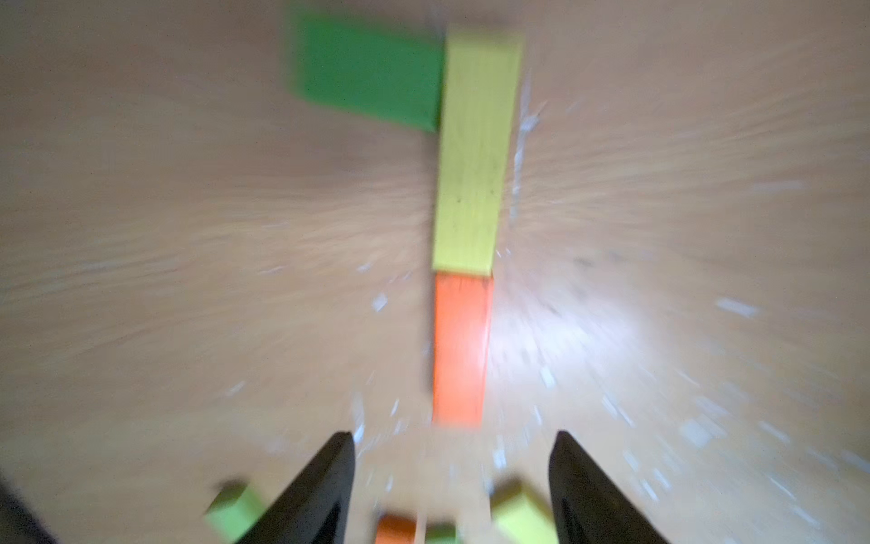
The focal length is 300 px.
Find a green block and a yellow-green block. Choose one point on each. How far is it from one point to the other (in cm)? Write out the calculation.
Green block: at (367, 70), depth ≈ 13.2 cm
Yellow-green block: at (481, 57), depth ≈ 12.9 cm
Offset across the image ≈ 4.9 cm
Depth offset = 13.2 - 12.9 = 0.3 cm
Distance = sqrt(offset across the image^2 + depth offset^2) = sqrt(4.9^2 + 0.3^2) = 4.9 cm
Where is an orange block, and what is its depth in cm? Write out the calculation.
Pixel: (463, 293)
Opposite edges: (434, 348), (487, 351)
Size in the image = sqrt((487 - 434)^2 + (351 - 348)^2) = 53 px
Real size ≈ 3.0 cm
Depth = focal length * real size / size in the image = 300 * 3.0 / 53 = 17.0 cm
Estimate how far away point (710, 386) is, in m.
0.190
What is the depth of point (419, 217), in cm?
16.5
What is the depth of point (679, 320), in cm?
17.7
